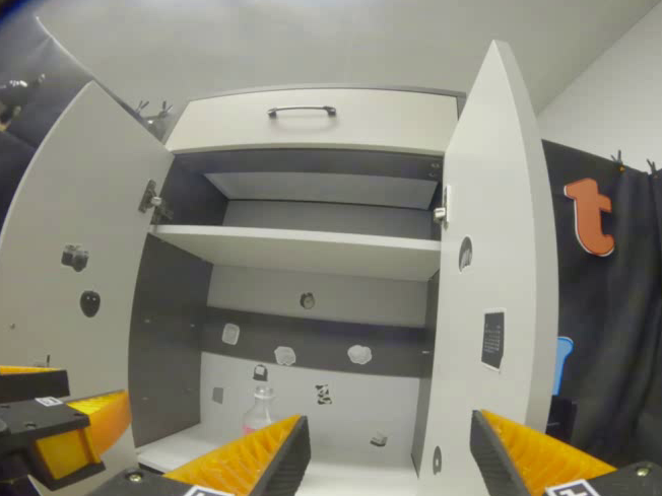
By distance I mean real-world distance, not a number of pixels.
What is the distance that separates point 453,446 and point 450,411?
4.7cm

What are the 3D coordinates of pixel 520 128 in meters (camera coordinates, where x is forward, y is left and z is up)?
(0.178, -0.122, 0.097)

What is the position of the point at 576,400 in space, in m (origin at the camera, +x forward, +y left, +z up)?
(0.561, -0.622, -0.437)

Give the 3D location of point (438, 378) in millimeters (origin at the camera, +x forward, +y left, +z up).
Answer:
(348, -128, -182)

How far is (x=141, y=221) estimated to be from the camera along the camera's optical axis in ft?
1.40

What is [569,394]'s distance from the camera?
573 mm

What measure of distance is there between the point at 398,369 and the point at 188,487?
62.4 cm

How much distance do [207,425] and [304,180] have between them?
653 mm

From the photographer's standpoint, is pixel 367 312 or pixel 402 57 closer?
pixel 367 312

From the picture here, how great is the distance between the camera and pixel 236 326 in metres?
0.69

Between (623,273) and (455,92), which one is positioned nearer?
(455,92)

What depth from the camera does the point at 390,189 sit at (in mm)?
602

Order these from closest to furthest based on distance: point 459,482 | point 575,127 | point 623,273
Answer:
point 459,482, point 623,273, point 575,127

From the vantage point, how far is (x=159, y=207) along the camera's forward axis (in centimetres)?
46.8

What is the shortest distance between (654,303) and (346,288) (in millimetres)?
874

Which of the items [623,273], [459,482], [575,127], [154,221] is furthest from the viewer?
[575,127]

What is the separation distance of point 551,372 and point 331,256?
41.4 cm

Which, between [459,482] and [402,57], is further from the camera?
[402,57]

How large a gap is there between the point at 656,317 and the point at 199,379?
1.23 metres

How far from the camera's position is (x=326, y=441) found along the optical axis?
58.9cm

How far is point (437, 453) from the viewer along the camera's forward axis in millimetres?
285

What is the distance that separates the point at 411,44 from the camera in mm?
1233

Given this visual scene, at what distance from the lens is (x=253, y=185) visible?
0.66 m
